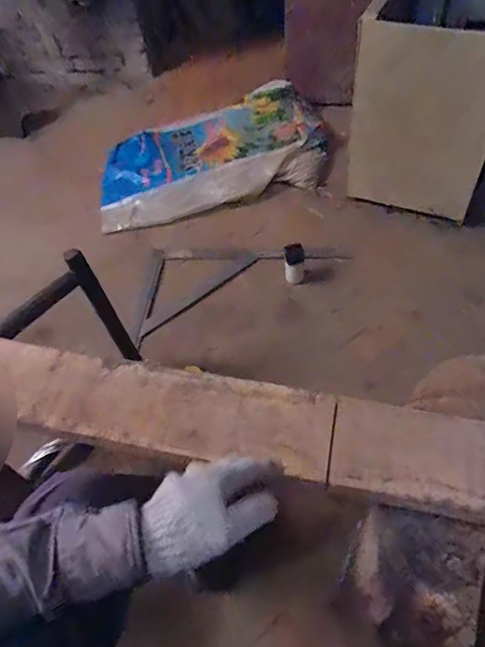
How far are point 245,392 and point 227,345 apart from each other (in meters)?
0.658

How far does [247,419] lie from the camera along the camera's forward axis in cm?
59.3

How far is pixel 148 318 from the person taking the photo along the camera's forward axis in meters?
1.241

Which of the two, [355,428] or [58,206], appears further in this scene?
[58,206]

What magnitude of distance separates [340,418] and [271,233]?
910mm

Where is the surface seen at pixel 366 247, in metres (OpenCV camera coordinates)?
(0.365, -0.223, 1.333)

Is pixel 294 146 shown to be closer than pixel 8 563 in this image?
No

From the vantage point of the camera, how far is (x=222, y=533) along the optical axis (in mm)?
382

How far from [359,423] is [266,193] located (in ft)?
3.422

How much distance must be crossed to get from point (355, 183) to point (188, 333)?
677 mm

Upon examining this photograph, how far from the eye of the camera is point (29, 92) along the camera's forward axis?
3.217ft

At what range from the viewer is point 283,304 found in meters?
1.288

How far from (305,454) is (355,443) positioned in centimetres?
6.8

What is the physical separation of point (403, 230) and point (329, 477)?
3.168ft

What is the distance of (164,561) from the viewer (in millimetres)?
371

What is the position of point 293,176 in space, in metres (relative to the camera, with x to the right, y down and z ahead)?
(0.164, -0.471, 1.447)

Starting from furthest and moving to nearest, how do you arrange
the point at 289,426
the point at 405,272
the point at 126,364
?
the point at 405,272 > the point at 126,364 > the point at 289,426

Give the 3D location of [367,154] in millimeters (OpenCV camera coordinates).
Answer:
(359, -485, 1297)

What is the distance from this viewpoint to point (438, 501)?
525 mm

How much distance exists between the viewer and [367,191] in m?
1.380

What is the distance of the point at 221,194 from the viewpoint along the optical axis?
4.949 feet

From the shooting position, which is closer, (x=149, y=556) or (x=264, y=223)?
(x=149, y=556)

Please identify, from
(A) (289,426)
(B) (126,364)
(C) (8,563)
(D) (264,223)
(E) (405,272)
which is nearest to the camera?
(C) (8,563)
